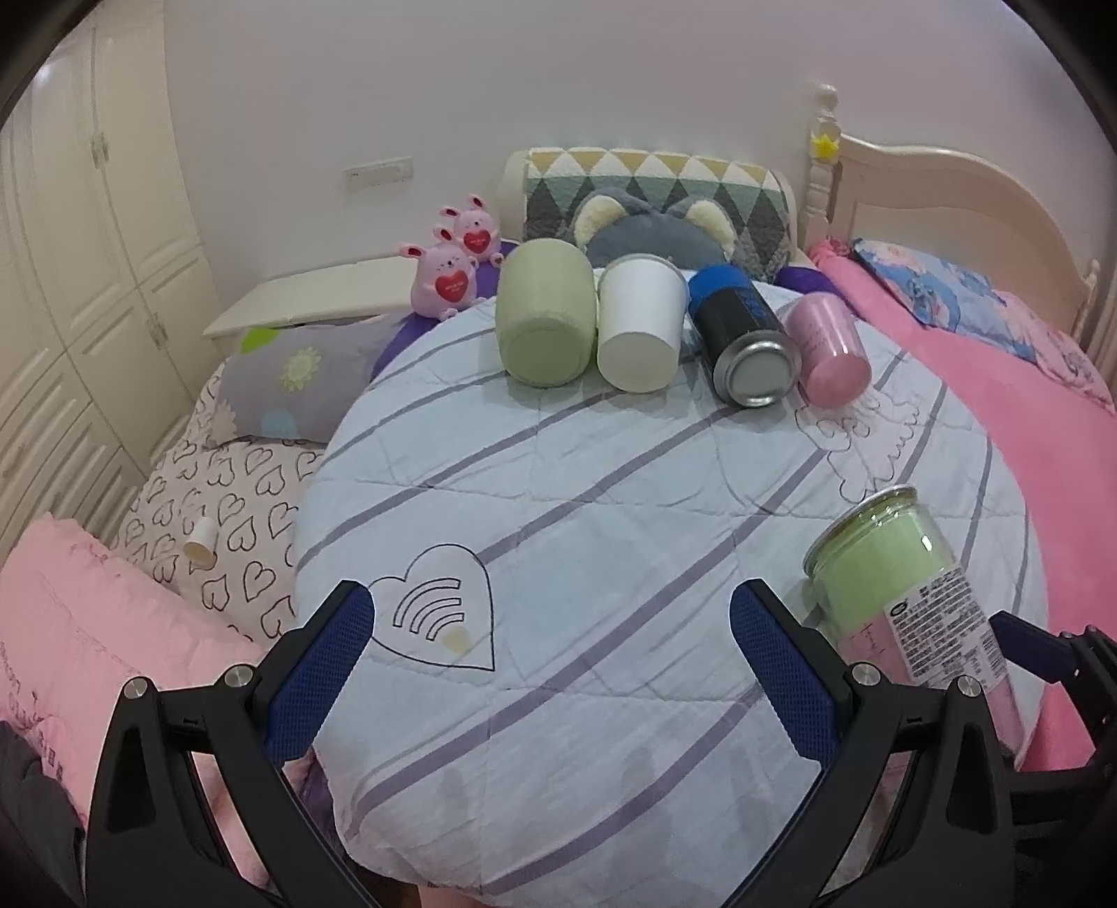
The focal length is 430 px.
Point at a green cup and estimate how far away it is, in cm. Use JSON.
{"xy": [545, 325], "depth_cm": 25.6}
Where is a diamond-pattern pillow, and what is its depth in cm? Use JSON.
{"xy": [699, 175], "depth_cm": 83.3}
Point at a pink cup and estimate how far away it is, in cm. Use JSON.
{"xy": [828, 350], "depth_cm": 23.9}
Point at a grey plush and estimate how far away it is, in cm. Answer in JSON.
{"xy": [653, 228], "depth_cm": 79.0}
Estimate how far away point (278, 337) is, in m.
0.94
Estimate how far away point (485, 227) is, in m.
0.79
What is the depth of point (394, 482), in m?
0.23
